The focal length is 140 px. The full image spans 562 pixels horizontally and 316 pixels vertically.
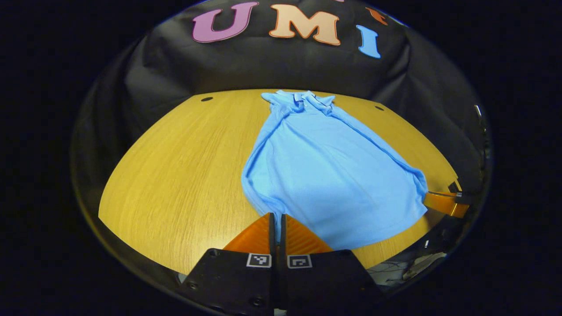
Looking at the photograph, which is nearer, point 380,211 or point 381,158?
point 380,211

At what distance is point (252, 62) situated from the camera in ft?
1.561

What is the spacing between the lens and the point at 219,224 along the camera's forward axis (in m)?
0.136

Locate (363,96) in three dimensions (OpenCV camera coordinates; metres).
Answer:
(0.480, -0.408, 0.640)

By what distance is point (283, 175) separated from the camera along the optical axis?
19.8 cm

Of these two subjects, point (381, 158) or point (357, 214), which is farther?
point (381, 158)

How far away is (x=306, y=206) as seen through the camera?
0.527 ft

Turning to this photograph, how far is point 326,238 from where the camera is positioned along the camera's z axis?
128 millimetres

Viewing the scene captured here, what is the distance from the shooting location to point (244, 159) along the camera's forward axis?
0.224 metres

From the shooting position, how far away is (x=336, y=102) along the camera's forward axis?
499 mm

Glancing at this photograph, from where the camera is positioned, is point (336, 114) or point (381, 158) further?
point (336, 114)

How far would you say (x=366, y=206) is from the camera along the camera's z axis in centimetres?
15.8

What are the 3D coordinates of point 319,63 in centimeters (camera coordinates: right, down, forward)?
(17.8, -50.0, 49.4)

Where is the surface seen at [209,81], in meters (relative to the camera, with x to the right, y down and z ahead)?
(-0.342, -0.416, 0.515)

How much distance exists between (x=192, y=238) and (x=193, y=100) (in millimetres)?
614

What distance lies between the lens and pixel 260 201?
16.0cm

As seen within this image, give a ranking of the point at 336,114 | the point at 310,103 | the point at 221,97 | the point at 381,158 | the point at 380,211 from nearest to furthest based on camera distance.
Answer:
the point at 380,211, the point at 381,158, the point at 336,114, the point at 310,103, the point at 221,97

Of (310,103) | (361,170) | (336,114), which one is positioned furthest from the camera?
(310,103)

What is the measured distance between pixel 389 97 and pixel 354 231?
0.972 m

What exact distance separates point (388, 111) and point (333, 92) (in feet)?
1.041

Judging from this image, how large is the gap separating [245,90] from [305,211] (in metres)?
0.636

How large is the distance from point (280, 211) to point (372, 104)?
77.8 cm

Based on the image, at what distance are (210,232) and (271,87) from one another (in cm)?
67.4
